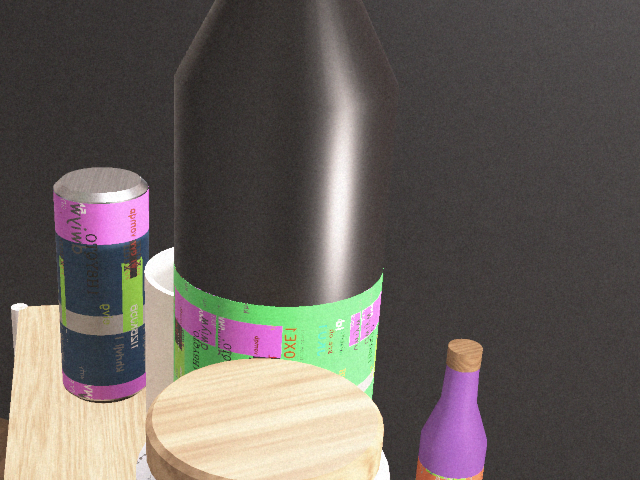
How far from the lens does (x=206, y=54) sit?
1.169 ft

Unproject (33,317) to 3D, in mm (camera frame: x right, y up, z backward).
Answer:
(-200, -54, -684)

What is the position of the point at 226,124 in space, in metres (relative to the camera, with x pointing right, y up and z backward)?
(-0.033, 0.041, -0.350)

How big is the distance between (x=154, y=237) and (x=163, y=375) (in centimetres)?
79.3

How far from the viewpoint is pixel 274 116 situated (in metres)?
0.34

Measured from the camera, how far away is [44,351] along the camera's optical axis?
64.0 centimetres

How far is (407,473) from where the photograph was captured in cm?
124.7

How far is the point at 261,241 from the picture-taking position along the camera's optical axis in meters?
0.36

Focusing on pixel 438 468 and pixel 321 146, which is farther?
pixel 438 468

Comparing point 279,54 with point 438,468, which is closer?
point 279,54

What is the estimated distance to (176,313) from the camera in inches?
15.89

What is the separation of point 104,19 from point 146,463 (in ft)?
3.20

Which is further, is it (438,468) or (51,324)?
(438,468)

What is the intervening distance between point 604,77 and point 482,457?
40.3 cm

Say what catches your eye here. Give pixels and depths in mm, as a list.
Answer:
- can (102, 281): 552 mm

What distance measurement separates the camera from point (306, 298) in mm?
372

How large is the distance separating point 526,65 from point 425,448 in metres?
0.41

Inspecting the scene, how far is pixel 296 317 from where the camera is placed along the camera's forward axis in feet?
1.23
